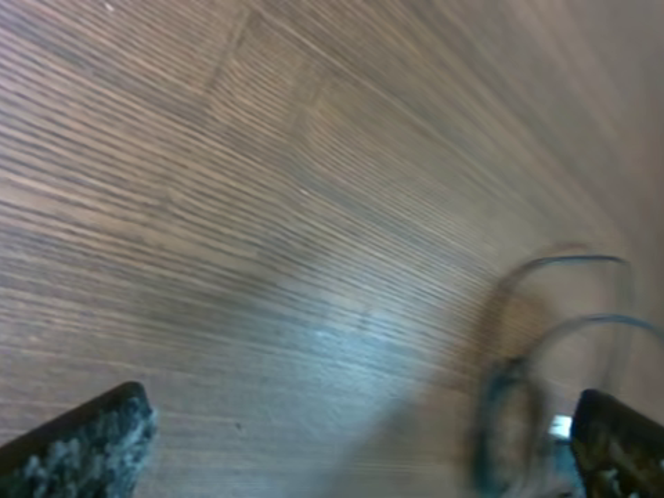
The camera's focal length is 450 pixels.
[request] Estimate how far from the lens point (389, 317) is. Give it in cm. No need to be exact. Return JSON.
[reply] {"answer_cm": 22}
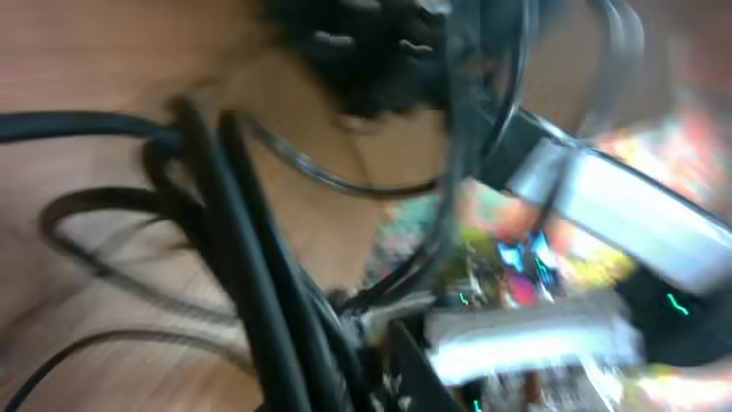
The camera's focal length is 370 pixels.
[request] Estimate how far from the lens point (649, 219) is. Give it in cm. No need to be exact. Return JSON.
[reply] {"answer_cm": 29}
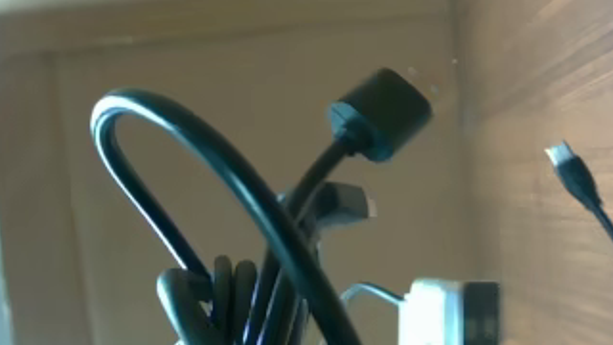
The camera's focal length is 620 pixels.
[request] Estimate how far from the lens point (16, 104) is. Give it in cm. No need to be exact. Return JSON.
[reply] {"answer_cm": 95}
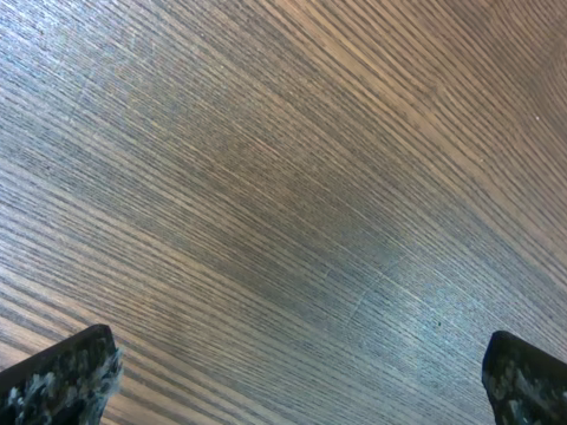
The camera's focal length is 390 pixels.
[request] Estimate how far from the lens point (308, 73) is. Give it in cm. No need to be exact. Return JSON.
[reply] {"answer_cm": 14}
